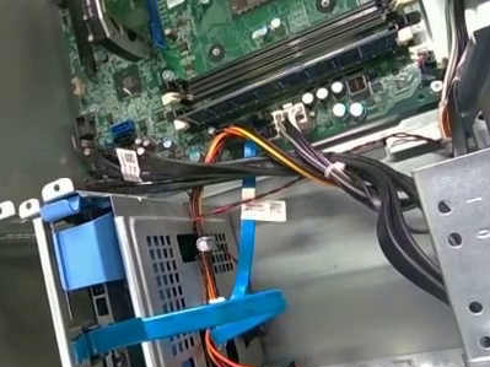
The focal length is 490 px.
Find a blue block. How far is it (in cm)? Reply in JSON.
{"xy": [87, 247], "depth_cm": 20.9}
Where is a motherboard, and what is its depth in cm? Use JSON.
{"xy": [205, 26], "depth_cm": 33.9}
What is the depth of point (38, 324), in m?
0.290
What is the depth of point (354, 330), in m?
0.313
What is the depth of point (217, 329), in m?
0.235
